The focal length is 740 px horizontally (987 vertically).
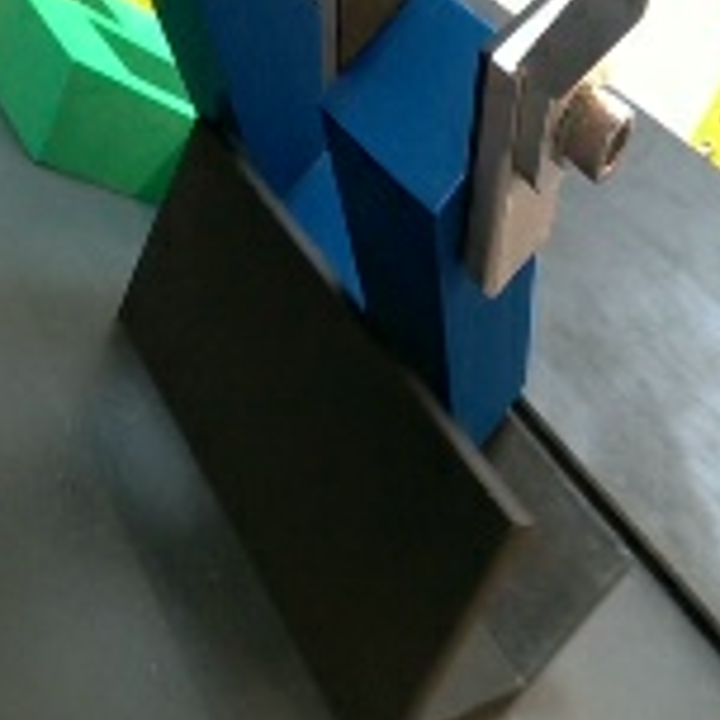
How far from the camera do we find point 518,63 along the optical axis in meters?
0.107

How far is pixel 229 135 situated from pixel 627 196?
1.074ft

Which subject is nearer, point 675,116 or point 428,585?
point 428,585

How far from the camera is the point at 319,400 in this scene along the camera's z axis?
160mm

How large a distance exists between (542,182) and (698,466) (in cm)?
28.2

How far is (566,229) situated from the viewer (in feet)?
1.442

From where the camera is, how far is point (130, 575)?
144 millimetres

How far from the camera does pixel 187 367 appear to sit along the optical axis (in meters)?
0.188

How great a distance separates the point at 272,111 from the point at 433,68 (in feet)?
0.229

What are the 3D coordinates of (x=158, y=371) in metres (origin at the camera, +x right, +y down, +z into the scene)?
(-0.052, 0.002, 0.195)

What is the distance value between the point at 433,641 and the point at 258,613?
40 millimetres

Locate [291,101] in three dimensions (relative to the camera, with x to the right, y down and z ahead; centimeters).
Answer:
(-1.8, -5.2, 19.9)

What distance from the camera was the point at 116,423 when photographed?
174 millimetres

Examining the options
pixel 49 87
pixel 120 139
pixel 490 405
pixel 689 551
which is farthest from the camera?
pixel 689 551

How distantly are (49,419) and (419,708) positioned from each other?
0.089 meters

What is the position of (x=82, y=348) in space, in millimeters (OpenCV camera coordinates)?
(-69, -2, 188)

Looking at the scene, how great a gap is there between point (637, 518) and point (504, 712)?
18.4 centimetres

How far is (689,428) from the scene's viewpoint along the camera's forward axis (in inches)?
14.40

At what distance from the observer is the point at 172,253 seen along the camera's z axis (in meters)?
0.195

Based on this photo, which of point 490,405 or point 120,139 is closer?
point 490,405

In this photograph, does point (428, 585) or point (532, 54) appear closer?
point (532, 54)

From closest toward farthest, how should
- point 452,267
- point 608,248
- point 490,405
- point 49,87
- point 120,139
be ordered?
1. point 452,267
2. point 490,405
3. point 49,87
4. point 120,139
5. point 608,248

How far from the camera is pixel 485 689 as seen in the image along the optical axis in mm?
175
